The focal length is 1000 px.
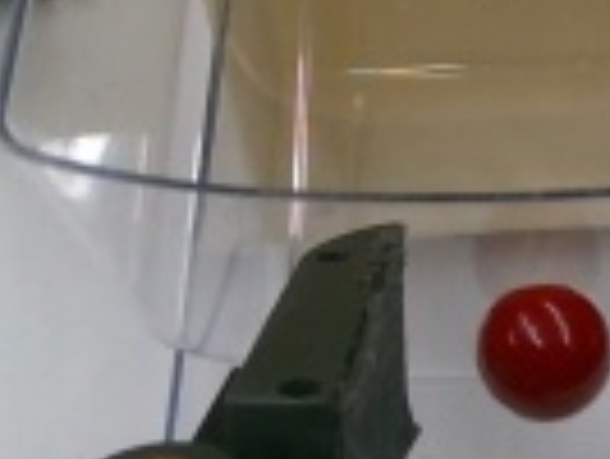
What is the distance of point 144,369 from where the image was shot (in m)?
0.269

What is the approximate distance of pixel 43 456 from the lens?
0.840 feet

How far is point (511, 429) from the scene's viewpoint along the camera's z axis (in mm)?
238

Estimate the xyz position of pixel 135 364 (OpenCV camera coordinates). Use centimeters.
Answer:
(-4.2, 3.5, 27.1)

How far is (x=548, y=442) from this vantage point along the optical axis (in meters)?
0.234

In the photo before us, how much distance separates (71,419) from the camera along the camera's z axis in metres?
0.262

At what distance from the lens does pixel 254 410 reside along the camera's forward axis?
0.075 m

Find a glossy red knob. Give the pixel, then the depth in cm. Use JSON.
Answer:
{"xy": [548, 351], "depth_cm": 14.0}

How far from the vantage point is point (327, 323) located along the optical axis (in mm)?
86

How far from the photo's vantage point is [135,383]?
10.50 inches

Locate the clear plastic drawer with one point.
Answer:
(525, 25)
